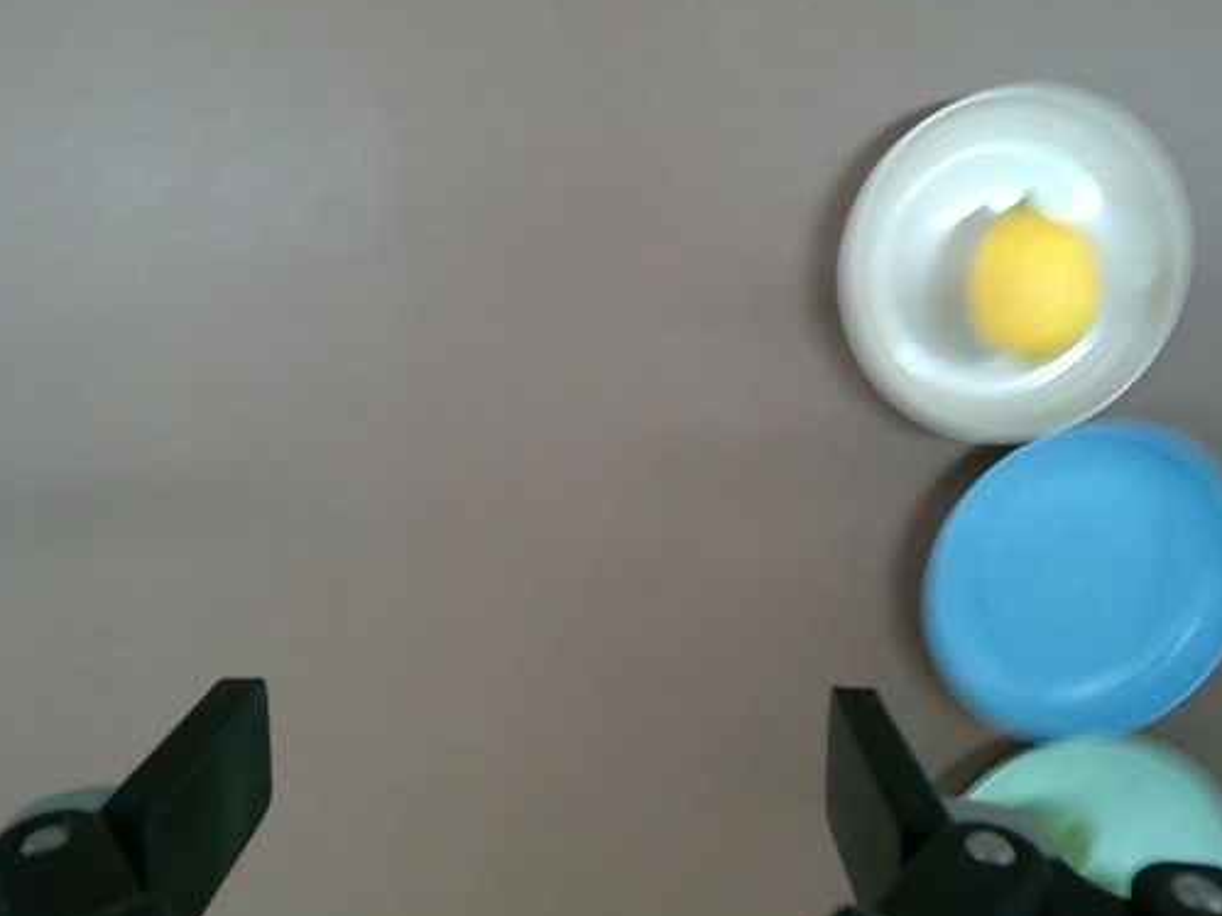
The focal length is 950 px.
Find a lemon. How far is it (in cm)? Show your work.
Position in the image: (1037, 282)
Edge pixels: (1001, 351), (1064, 224)
Span in the image = sqrt((1064 - 1001)^2 + (351 - 224)^2) = 142 px
Real span: about 7.4 cm
Depth = focal length * real span / span in the image = 950 * 7.4 / 142 = 49.5 cm
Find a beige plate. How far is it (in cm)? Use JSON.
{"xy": [897, 277], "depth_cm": 54.6}
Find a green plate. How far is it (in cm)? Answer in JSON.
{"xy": [1142, 789], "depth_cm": 60.6}
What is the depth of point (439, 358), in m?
0.546
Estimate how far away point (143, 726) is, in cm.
57.0
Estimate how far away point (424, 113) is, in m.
0.526
